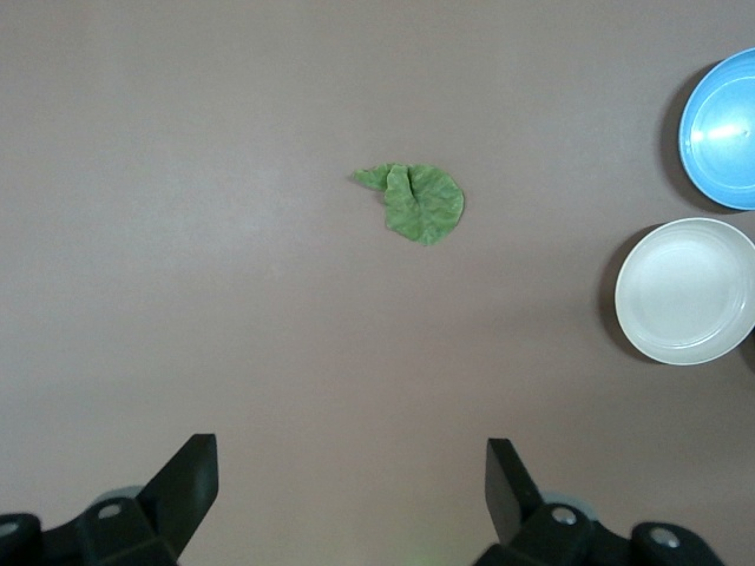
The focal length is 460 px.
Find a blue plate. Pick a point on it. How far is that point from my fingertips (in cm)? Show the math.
Where the fingertips would meet: pixel (352, 460), depth ≈ 16.4 cm
Blue plate: pixel (716, 130), depth ≈ 58.6 cm
Ahead = object depth - fingertip depth = 58.6 - 16.4 = 42.2 cm
Right of the fingertips ≈ 44.4 cm
Down from the fingertips ≈ -26.6 cm
Total distance = sqrt(ahead^2 + right^2 + down^2) = sqrt(42.2^2 + 44.4^2 + (-26.6)^2) = 66.8 cm
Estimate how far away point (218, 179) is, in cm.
61.7
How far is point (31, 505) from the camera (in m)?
0.696
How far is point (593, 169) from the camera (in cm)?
60.5
